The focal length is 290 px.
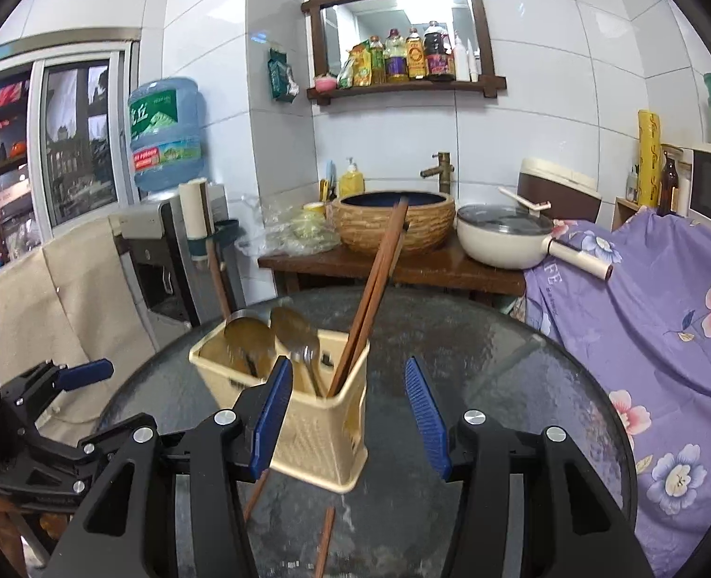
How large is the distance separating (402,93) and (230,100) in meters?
0.63

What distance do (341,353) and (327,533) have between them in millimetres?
182

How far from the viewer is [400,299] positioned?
23.75 inches

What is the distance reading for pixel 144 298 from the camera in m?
0.93

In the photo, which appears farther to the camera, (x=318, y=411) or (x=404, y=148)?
(x=404, y=148)

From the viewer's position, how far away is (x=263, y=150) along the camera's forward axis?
84.9cm

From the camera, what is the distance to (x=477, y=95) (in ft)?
2.69

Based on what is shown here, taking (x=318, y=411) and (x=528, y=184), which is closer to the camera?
(x=318, y=411)

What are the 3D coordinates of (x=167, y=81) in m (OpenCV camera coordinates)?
(-0.582, -0.650, 0.583)

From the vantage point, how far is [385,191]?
103.4 centimetres

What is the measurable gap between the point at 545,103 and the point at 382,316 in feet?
3.27

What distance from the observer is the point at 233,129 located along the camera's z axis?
2.588ft

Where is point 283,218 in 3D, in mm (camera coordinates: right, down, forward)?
(-234, -230, 902)

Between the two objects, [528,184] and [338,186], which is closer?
[528,184]

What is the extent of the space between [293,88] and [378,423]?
1.01 metres

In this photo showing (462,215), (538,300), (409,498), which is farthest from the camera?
(462,215)

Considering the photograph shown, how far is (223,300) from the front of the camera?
25.5cm

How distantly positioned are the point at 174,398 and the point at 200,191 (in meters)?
0.58

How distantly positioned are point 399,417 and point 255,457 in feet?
1.01

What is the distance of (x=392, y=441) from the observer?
300 millimetres

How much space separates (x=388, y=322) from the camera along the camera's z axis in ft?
1.73

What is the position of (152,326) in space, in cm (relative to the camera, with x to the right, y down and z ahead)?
(-83.1, 15.8, 97.4)

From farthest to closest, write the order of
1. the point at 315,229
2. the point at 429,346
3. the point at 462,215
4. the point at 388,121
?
the point at 388,121
the point at 315,229
the point at 462,215
the point at 429,346
